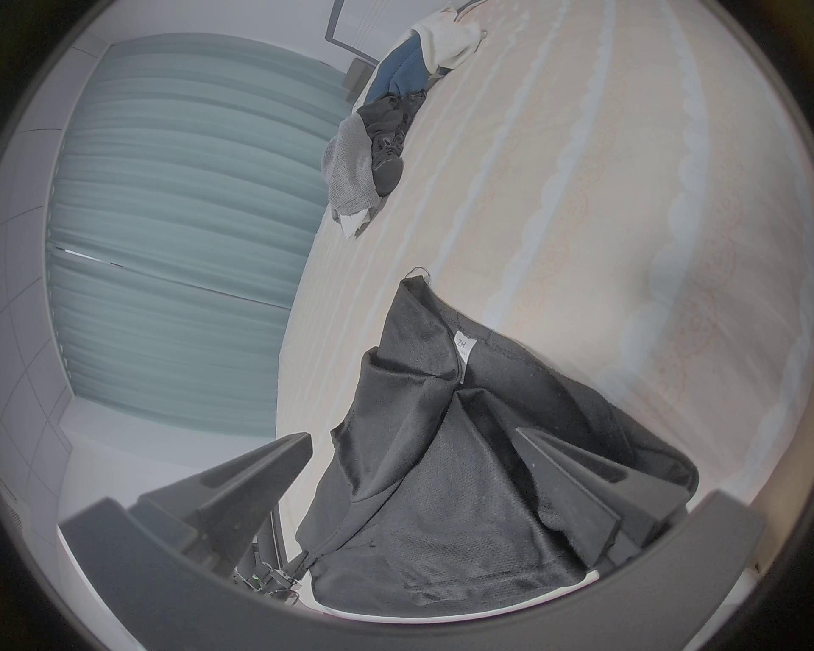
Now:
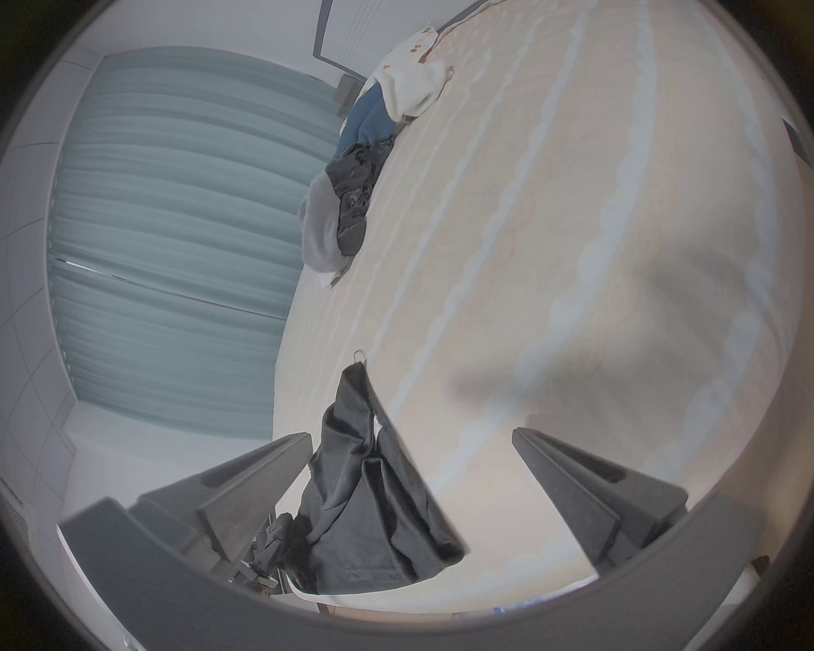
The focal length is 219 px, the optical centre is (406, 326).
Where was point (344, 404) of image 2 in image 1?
[399, 334]
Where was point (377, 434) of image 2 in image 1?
[466, 355]
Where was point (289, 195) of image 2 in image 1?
[296, 178]
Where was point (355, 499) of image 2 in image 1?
[428, 465]
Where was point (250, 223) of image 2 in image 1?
[256, 207]
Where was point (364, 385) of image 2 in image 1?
[430, 302]
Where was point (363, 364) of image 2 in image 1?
[424, 279]
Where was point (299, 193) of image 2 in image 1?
[307, 177]
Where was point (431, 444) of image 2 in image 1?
[591, 320]
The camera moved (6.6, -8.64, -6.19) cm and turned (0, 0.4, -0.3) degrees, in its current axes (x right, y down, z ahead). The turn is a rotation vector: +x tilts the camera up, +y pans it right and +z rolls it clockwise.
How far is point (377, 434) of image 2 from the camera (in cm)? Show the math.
Match in image 1: (466, 355)
Lens distortion: small
Corrected for the turn = (466, 355) rotated by (0, -0.4, 0.3) degrees = (464, 355)
Disparity in x = 464 - 377 = 87 px
Pixels from centre = 464 - 406 = 58 px
Depth = (focal length · move right - pixels from centre · move ahead) / disparity = (219 · 6.6 - 58 · (-6.19)) / 87 = (1445.4 - (-359.02)) / 87 = 1804.42 / 87 = 20.7 cm
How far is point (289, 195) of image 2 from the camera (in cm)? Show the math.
Match in image 1: (296, 178)
Lens distortion: too large to triangulate
Depth by eye ≈ 121.4 cm
